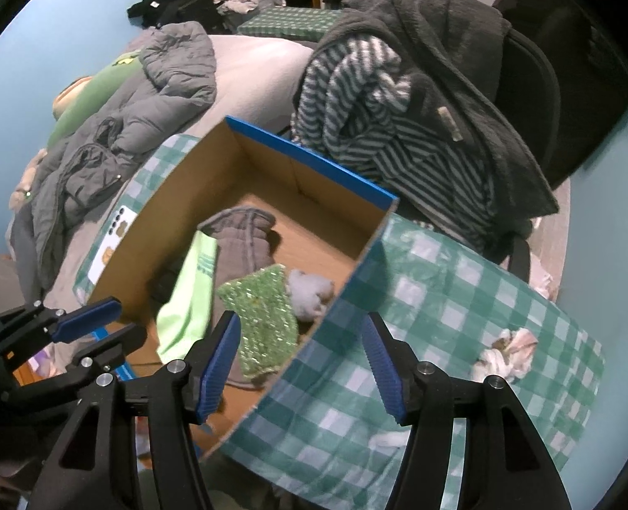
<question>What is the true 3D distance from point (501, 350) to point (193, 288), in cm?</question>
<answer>38.3 cm</answer>
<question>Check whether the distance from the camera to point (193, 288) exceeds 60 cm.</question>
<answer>no</answer>
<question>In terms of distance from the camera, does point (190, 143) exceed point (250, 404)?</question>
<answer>yes</answer>
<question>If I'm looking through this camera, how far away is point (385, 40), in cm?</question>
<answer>27.7 cm</answer>
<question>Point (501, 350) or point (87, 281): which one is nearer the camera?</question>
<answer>point (501, 350)</answer>
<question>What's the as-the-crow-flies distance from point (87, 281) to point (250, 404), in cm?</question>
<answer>38.2 cm</answer>
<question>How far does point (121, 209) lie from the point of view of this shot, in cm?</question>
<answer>37.4 cm</answer>
